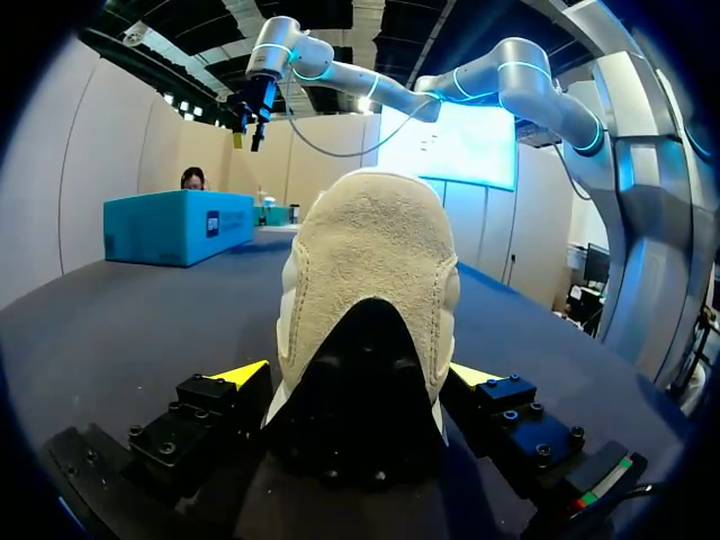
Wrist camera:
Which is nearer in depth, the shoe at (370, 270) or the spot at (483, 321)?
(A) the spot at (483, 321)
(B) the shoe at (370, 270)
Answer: (B) the shoe at (370, 270)
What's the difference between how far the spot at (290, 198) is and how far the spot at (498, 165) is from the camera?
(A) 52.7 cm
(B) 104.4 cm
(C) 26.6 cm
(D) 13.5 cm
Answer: (B) 104.4 cm
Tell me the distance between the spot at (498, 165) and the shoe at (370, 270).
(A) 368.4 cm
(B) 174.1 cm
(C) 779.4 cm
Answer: (B) 174.1 cm
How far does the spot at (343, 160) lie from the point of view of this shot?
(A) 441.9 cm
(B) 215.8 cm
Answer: (B) 215.8 cm
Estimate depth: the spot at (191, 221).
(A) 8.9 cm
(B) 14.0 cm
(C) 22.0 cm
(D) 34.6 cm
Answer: (D) 34.6 cm
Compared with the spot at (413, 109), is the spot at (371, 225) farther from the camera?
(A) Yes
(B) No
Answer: (B) No
